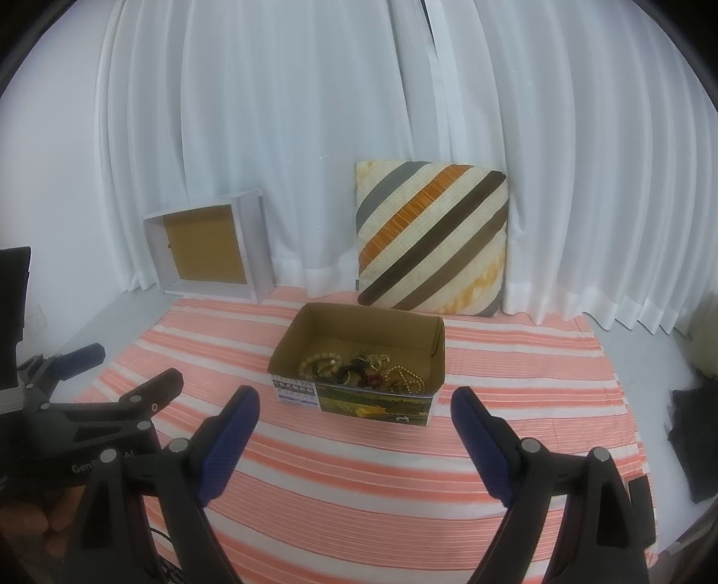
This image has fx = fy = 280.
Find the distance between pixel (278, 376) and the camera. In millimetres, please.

Close to 440mm.

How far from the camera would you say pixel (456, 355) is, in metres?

0.572m, roughly.

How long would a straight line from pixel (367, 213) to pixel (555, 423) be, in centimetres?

Close to 63.5cm.

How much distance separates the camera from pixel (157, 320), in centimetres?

That's 73.1cm.

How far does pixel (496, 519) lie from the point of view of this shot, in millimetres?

It's roughly 269mm from the lens.

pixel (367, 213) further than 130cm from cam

No.

